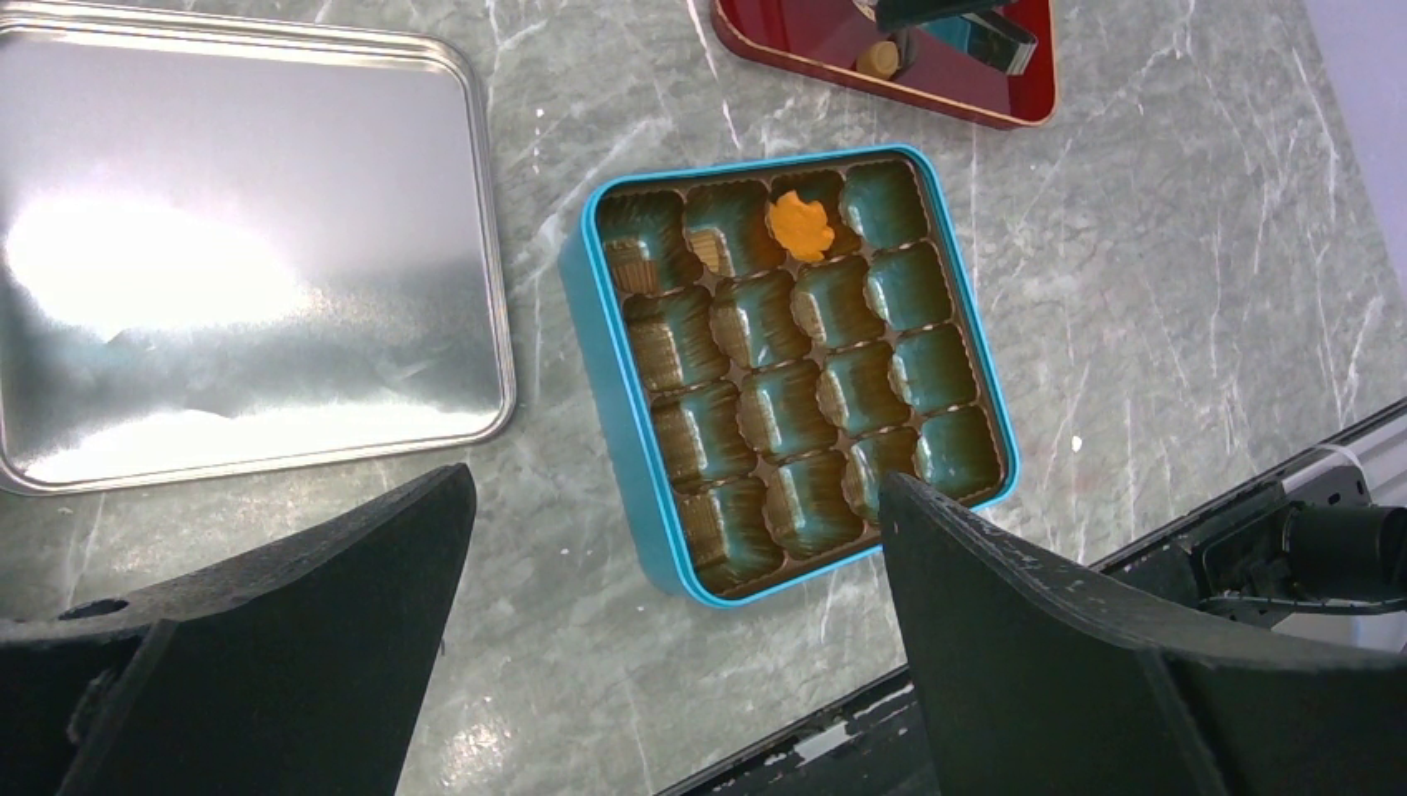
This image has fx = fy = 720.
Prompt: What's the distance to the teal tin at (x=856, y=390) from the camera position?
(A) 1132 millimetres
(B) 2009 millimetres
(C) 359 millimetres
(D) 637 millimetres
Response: (C) 359 millimetres

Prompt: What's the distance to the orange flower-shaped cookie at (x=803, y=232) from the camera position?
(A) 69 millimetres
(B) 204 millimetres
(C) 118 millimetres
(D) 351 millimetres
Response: (D) 351 millimetres

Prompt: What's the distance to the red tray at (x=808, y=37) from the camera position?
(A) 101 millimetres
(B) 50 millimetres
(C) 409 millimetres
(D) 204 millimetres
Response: (C) 409 millimetres

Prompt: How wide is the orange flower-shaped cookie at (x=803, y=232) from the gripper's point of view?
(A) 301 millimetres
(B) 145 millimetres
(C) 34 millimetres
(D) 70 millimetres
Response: (C) 34 millimetres

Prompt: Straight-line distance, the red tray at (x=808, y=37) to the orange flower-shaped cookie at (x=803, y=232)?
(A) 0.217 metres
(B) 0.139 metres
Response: (B) 0.139 metres

